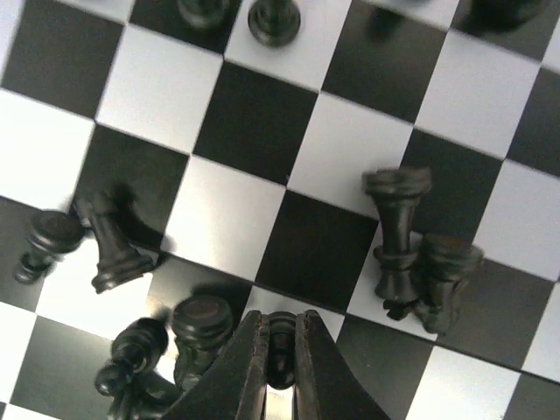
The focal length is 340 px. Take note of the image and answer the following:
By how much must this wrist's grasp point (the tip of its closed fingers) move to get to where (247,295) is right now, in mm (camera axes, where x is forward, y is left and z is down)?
(14, 12, -5)

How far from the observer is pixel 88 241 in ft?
0.355

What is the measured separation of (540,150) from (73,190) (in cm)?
15.0

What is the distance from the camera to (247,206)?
10.8 cm

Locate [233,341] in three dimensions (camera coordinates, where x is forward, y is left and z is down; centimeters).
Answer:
(7.1, 1.0, 2.8)

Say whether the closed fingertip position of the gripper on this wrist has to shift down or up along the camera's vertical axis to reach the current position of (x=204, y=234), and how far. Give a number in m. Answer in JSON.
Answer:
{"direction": "up", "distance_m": 0.024}

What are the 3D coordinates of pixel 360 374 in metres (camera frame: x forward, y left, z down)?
(0.112, -0.027, 0.055)

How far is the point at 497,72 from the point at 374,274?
0.246 ft

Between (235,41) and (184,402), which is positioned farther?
(235,41)

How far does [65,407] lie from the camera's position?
11.2 cm

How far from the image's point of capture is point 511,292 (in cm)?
11.2

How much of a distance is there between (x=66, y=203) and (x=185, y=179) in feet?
0.127

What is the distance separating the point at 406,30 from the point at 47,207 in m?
0.126

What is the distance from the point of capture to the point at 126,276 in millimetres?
96

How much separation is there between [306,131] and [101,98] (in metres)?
0.065

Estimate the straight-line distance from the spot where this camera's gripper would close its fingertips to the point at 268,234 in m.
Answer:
0.028

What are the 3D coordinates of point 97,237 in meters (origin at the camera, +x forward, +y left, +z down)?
(0.099, 0.053, 0.008)

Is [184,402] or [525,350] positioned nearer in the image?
[184,402]

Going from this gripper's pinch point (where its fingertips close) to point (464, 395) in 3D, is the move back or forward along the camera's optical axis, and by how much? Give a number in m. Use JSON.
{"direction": "forward", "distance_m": 0.018}

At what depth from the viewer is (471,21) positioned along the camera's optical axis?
10.6cm

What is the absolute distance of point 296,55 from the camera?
0.346ft

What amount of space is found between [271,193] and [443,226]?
56 millimetres

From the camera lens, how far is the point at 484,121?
108 mm

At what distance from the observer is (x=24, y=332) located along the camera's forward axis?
0.361 feet
